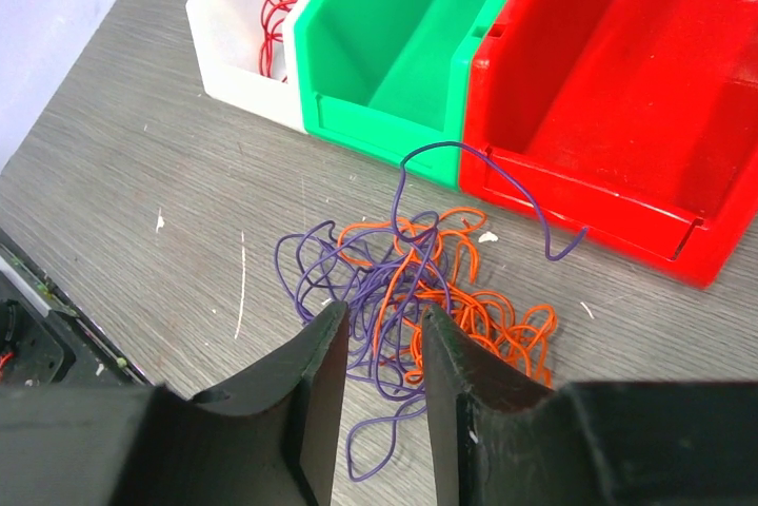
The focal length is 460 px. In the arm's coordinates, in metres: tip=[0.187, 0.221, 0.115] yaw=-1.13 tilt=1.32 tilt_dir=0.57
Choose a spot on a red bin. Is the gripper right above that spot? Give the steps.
Red bin: pixel (649, 102)
Spot straight below the gripper: (469, 366)
Error right in the image ≈ 0.108 m
Error up in the image ≈ 0.127 m
Image right, in the arm's axes = (cos(yaw), sin(yaw)) = (cos(-1.13), sin(-1.13)) = (0.427, -0.904)
Image up, in the arm's axes = (-sin(yaw), cos(yaw)) = (0.904, 0.427)
Move = error right * image right + error up * image up = 0.108 * (0.427, -0.904) + 0.127 * (0.904, 0.427) = (0.161, -0.043) m
New position = tip + move = (0.187, 0.221) + (0.161, -0.043) = (0.348, 0.178) m
Length of the move = sqrt(0.161^2 + (-0.043)^2) = 0.167 m
Lined up (within 0.02 m)? 0.167 >= 0.02, so no
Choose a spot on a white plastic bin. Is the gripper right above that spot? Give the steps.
White plastic bin: pixel (234, 55)
Spot straight below the gripper: (469, 366)
Error right in the image ≈ -0.159 m
Error up in the image ≈ 0.245 m
Image right, in the arm's axes = (cos(yaw), sin(yaw)) = (cos(-1.13), sin(-1.13)) = (0.427, -0.904)
Image up, in the arm's axes = (-sin(yaw), cos(yaw)) = (0.904, 0.427)
Move = error right * image right + error up * image up = -0.159 * (0.427, -0.904) + 0.245 * (0.904, 0.427) = (0.154, 0.248) m
New position = tip + move = (0.187, 0.221) + (0.154, 0.248) = (0.341, 0.469) m
Length of the move = sqrt(0.154^2 + 0.248^2) = 0.292 m
Lined up (within 0.02 m)? 0.292 >= 0.02, so no
